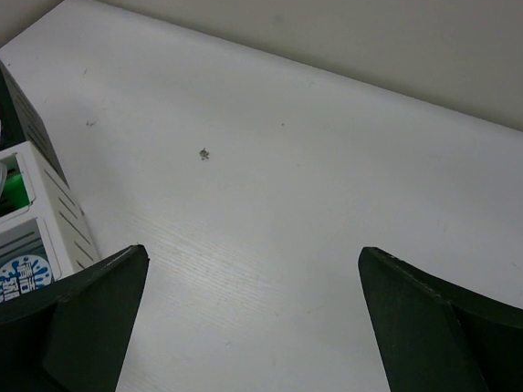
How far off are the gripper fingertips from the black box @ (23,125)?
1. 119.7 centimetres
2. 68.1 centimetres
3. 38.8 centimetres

3

